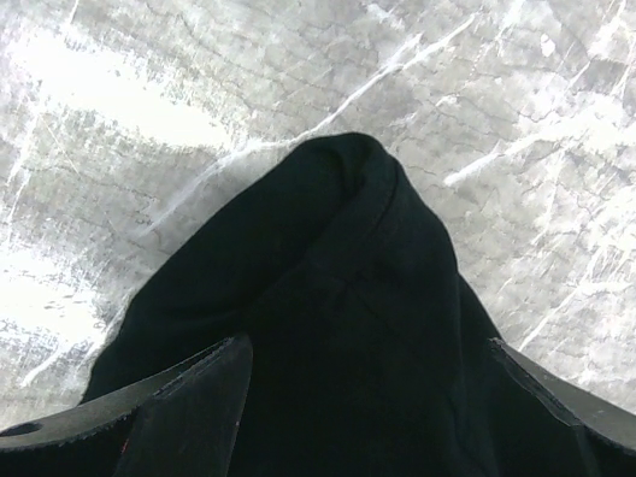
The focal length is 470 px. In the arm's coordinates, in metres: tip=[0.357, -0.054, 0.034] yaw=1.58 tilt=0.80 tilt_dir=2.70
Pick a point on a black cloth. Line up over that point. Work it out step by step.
Black cloth: pixel (400, 451)
Where the gripper would land: (344, 332)
Error right in the picture ≈ 0.024 m
Error up in the picture ≈ -0.051 m
Picture right, in the arm's axes = (cos(yaw), sin(yaw)) = (cos(1.58), sin(1.58)) = (-0.009, 1.000)
Picture up, in the arm's axes = (-sin(yaw), cos(yaw)) = (-1.000, -0.009)
Move = error right × picture right + error up × picture up = 0.024 × (-0.009, 1.000) + (-0.051) × (-1.000, -0.009) = (0.051, 0.024) m
New position = tip + move = (0.357, -0.054) + (0.051, 0.024) = (0.408, -0.030) m
Length of the move = √(0.051² + 0.024²) = 0.056 m
Lined up before the move (within 0.02 m)? 0.056 ≥ 0.02, so no
